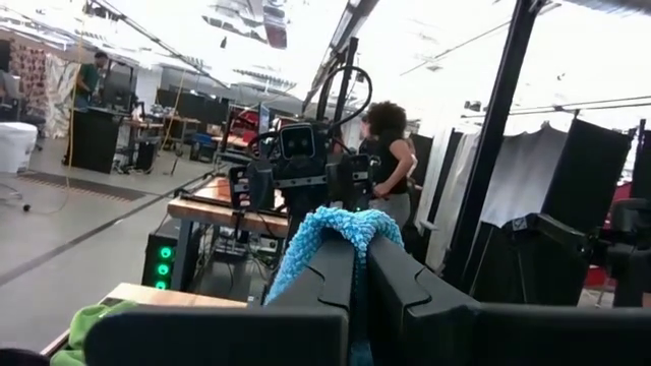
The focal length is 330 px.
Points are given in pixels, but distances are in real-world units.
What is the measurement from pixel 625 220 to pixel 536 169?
2253mm

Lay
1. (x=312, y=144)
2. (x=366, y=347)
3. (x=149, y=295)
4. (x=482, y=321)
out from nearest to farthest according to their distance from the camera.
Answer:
(x=482, y=321)
(x=366, y=347)
(x=312, y=144)
(x=149, y=295)

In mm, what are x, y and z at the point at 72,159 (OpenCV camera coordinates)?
(-3933, -411, 5027)

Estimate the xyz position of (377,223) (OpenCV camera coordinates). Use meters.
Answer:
(0.015, 0.011, 0.098)

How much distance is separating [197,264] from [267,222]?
2.723 feet

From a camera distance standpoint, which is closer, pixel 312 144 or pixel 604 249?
pixel 312 144

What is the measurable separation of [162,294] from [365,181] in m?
0.67

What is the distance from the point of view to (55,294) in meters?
2.19

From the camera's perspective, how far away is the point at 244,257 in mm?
2651

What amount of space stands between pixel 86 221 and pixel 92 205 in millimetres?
543

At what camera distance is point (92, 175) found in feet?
16.58

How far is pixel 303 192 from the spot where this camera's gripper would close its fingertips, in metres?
0.33

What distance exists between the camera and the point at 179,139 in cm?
577.9

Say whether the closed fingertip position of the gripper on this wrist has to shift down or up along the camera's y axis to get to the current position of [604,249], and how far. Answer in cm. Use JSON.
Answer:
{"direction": "down", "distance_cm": 10.4}

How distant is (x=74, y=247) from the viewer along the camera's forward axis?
286.6 centimetres

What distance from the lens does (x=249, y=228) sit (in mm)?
1773

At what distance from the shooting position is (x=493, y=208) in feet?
10.66

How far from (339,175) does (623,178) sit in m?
2.41

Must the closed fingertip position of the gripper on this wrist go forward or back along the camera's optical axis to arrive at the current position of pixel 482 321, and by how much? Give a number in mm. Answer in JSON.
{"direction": "back", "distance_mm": 72}

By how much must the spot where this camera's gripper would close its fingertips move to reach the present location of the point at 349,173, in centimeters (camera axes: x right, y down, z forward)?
(1.9, -3.5, 32.5)

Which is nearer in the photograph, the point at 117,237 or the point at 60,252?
the point at 60,252

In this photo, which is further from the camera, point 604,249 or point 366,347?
point 604,249

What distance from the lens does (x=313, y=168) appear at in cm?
45.0

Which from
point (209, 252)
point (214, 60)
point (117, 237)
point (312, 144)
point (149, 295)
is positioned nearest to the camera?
point (312, 144)

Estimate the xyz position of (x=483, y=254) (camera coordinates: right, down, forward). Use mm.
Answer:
(1552, 686, 3261)

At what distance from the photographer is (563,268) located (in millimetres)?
2040

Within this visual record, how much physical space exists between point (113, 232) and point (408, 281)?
397.4 cm
